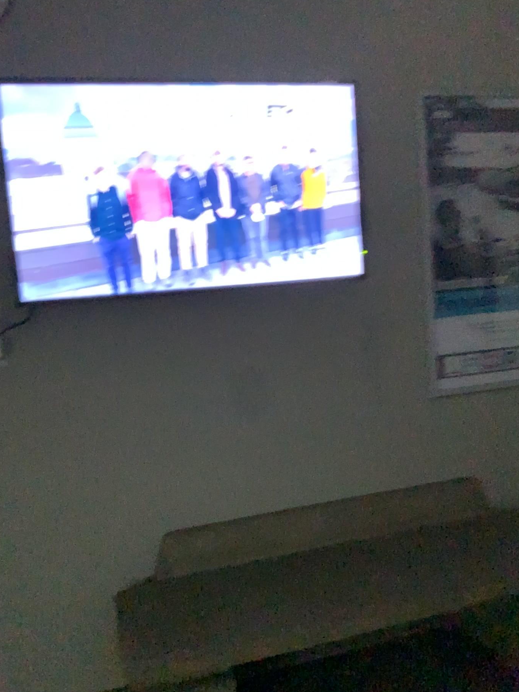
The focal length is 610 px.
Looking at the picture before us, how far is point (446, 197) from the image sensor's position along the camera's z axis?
2.48m

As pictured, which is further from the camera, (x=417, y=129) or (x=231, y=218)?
(x=417, y=129)

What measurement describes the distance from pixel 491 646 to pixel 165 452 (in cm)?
143

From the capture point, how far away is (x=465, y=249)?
99.0 inches

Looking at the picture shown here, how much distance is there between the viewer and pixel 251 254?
2225mm

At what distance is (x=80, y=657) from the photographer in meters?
2.21

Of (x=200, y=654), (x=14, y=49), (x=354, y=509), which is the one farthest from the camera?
(x=354, y=509)

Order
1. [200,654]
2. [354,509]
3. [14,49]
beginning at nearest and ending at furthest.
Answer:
[200,654] < [14,49] < [354,509]

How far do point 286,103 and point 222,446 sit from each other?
50.2 inches

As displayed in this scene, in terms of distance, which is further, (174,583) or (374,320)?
(374,320)

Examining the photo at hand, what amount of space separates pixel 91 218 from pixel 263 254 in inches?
24.2

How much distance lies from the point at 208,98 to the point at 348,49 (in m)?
0.61

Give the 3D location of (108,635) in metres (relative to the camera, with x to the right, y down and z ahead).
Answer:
(-0.54, 1.04, 2.20)

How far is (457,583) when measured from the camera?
2006mm

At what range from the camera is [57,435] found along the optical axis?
2.13m

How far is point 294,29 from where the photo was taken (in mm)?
2272

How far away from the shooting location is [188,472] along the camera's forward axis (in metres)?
2.27

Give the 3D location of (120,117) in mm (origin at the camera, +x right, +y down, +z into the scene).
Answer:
(-465, -761, 2033)

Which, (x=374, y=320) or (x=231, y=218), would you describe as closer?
(x=231, y=218)

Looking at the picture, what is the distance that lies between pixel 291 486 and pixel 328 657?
664mm

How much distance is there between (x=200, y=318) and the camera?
224 cm

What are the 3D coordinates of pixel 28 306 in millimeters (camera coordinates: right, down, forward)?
(-782, -134, 2068)

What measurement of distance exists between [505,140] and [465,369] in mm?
963
